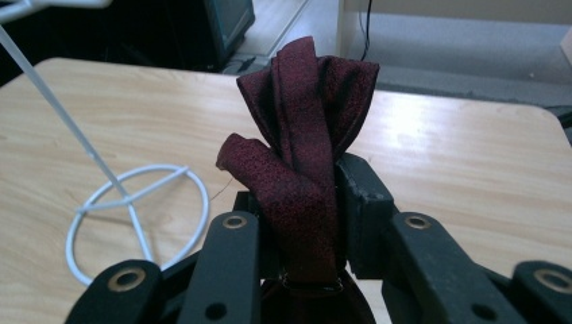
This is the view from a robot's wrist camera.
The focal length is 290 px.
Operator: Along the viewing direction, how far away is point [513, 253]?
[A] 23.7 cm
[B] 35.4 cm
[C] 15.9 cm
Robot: A
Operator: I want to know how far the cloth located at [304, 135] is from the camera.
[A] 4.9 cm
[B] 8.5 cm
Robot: B
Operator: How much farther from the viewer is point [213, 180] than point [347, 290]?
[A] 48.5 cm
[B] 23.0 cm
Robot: B
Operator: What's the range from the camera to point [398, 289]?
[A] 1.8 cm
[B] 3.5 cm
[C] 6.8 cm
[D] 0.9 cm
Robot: C
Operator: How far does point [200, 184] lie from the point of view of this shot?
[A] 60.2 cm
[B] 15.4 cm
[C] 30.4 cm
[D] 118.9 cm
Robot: C
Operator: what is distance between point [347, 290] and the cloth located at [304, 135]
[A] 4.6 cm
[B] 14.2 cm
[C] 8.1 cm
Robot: A
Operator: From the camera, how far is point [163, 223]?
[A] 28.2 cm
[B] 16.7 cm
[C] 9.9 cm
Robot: A
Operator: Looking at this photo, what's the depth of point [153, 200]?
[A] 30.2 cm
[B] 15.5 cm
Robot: A
